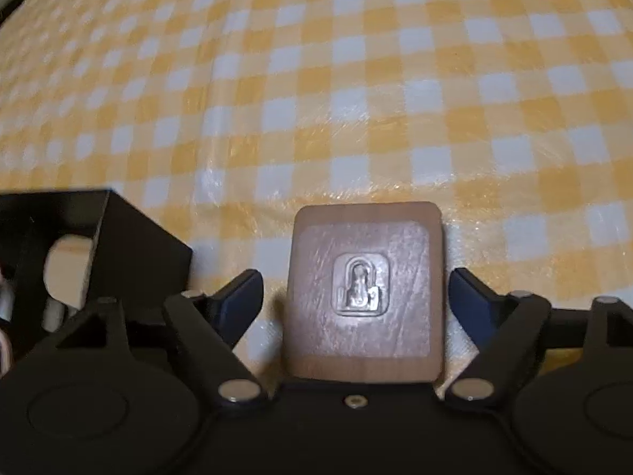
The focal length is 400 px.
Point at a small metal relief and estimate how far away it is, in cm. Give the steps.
Pixel: (361, 275)
Endpoints: (360, 252), (360, 316)
Apparent size = 316 - 252 = 64 px
Real size: about 2.2 cm
Distance from the camera = focal length * real size / apparent size = 400 * 2.2 / 64 = 13.8 cm
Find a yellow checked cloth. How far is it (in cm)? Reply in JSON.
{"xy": [533, 38], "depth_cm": 19.9}
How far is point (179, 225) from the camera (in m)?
0.198
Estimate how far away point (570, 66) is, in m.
0.186
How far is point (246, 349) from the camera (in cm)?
16.2
